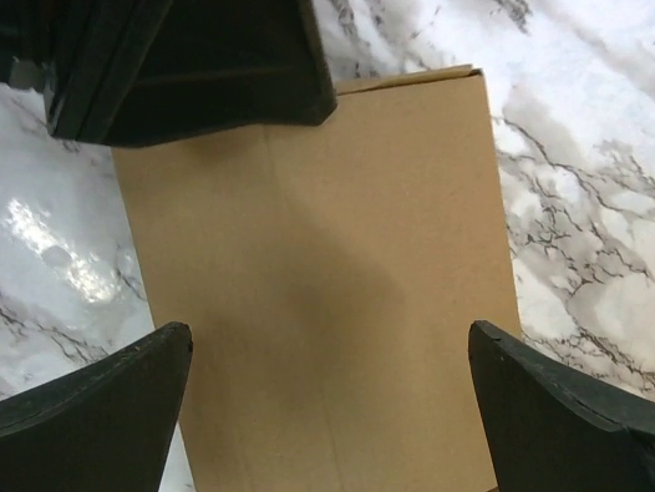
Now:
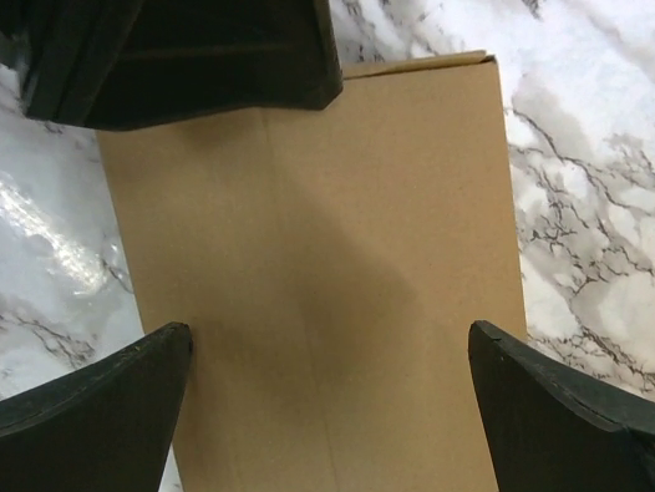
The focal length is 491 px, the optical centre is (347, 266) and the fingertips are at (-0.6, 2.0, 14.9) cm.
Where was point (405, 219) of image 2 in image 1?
[399, 224]
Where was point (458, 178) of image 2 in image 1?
[449, 184]
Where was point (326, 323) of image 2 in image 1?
[327, 322]
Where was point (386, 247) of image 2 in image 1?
[382, 250]
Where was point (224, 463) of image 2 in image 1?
[232, 456]
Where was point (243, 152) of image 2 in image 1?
[246, 165]
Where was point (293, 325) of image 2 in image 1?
[295, 325]
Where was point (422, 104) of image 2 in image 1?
[413, 115]
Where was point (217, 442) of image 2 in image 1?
[225, 436]
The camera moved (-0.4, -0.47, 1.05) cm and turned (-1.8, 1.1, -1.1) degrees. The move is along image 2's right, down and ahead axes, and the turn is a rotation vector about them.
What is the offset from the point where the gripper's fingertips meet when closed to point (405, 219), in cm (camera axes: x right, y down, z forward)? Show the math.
Match in image 1: (399, 224)
Lens distortion: small
With the camera's turn undone = (399, 224) rotated by (1.8, -1.1, 1.1) degrees = (391, 209)
Disparity in x = 391 - 405 = -14 px
Pixels from centre = 391 - 347 = 44 px
Depth = (focal length * move right - pixels from centre * move ahead) / disparity = (491 * (-0.4) - 44 * 1.05) / (-14) = (-196.4 - 46.2) / (-14) = -242.6 / (-14) = 17.3 cm
Right of the camera = (x - centre x) * depth / focal length = (405 - 347) * 17.3 / 491 = 2.0 cm
Down from the camera = (y - centre y) * depth / focal length = (219 - 266) * 17.3 / 491 = -1.7 cm
Offset = (right, down, depth) - fingertips = (2.0, -1.7, 17.3) - (-0.6, 2.0, 14.9) = (2.6, -3.7, 2.4) cm
Between the fingers? no
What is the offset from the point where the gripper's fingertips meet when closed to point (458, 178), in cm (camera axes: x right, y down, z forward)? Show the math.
Match in image 1: (449, 184)
Lens distortion: small
With the camera's turn undone = (449, 184) rotated by (1.8, -1.1, 1.1) degrees = (441, 170)
Disparity in x = 441 - 458 = -17 px
Pixels from centre = 441 - 347 = 94 px
Depth = (focal length * move right - pixels from centre * move ahead) / disparity = (491 * (-0.4) - 94 * 1.05) / (-17) = (-196.4 - 98.7) / (-17) = -295.1 / (-17) = 17.4 cm
Right of the camera = (x - centre x) * depth / focal length = (458 - 347) * 17.4 / 491 = 3.9 cm
Down from the camera = (y - centre y) * depth / focal length = (178 - 266) * 17.4 / 491 = -3.1 cm
Offset = (right, down, depth) - fingertips = (3.9, -3.1, 17.4) - (-0.6, 2.0, 14.9) = (4.5, -5.1, 2.5) cm
Between the fingers? no
